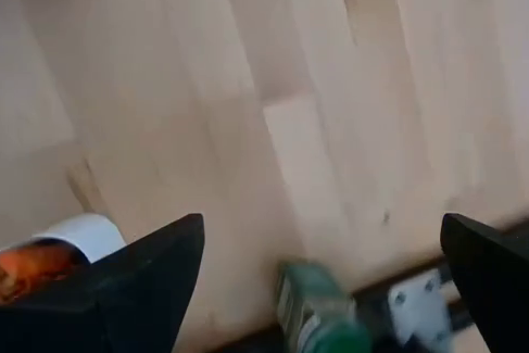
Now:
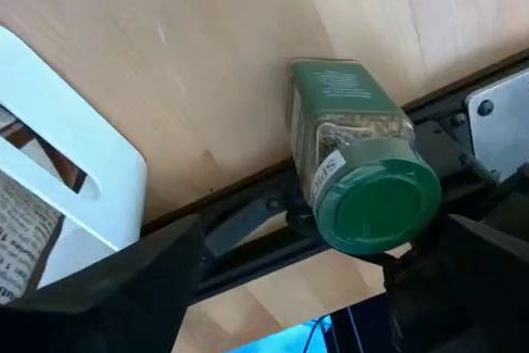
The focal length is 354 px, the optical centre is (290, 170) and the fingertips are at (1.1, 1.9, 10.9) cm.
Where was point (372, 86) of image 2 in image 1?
[330, 280]
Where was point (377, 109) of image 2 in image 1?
[334, 295]
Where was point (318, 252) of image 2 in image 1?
out of view
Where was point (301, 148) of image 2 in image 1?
[289, 316]
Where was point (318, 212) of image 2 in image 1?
out of view
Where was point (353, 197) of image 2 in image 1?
[323, 346]
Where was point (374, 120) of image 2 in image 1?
[333, 301]
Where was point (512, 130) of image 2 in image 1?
[418, 315]
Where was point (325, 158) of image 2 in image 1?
[306, 321]
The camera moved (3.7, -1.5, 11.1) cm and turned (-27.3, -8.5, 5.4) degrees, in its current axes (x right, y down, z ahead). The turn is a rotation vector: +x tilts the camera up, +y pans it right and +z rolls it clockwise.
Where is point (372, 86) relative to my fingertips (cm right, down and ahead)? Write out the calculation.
Same point in image 1: (330, 280)
Lens distortion: small
Without the rotation = (330, 280) rotated by (27.3, 8.5, -5.4) degrees = (386, 101)
Shift in y = 101 - 86 = 15 px
Pixels from centre = 101 - 170 = -69 px
Depth = (focal length * move down - pixels from centre * move ahead) / shift = (354 * (-1.5) - (-69) * 11.1) / 15 = (-531 - (-765.9)) / 15 = 234.9 / 15 = 15.7 cm
Right of the camera = (x - centre x) * depth / focal length = (372 - 290) * 15.7 / 354 = 3.6 cm
Down from the camera = (y - centre y) * depth / focal length = (86 - 170) * 15.7 / 354 = -3.7 cm
Offset = (right, down, depth) - fingertips = (3.6, -3.7, 15.7) - (1.1, 1.9, 10.9) = (2.5, -5.6, 4.8) cm
Between the fingers? no
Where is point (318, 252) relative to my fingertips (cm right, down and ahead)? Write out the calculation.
Same point in image 1: out of view, so can't triangulate
Depth by eye ~ 26.8 cm
Right of the camera = (x - centre x) * depth / focal length = (318 - 290) * 26.8 / 354 = 2.1 cm
Down from the camera = (y - centre y) * depth / focal length = (252 - 170) * 26.8 / 354 = 6.2 cm
Offset = (right, down, depth) - fingertips = (2.1, 6.2, 26.8) - (1.1, 1.9, 10.9) = (1.0, 4.3, 15.9) cm
Between the fingers? no
